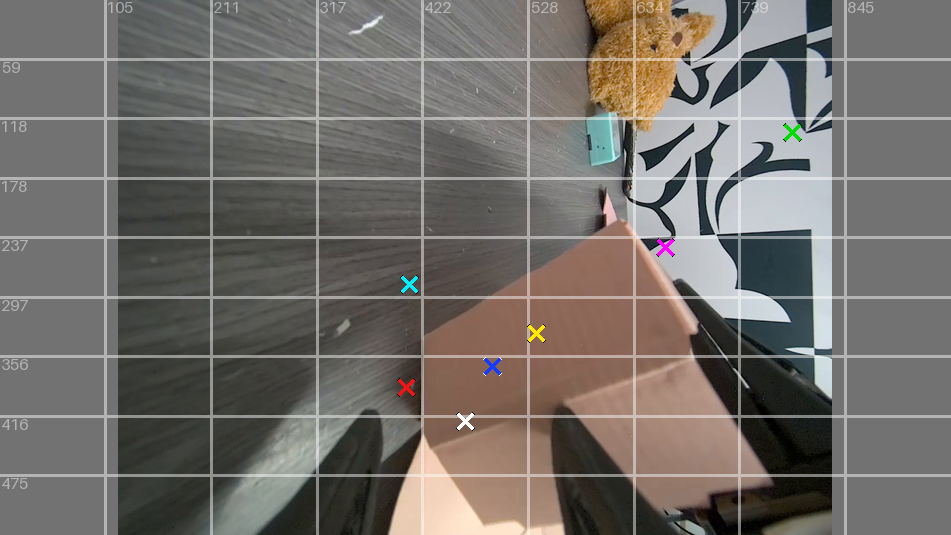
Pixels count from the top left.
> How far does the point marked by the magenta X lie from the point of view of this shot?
Approximately 71.0 centimeters.
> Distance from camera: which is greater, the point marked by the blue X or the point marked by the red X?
The point marked by the red X is further.
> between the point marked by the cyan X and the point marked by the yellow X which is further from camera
The point marked by the cyan X is more distant.
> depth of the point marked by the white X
Somewhere near 12.1 centimeters.
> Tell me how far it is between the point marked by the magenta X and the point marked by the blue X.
I get 72.7 centimeters.
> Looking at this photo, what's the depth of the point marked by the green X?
Approximately 57.7 centimeters.
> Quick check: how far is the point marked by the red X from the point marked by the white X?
It's about 3.5 centimeters.
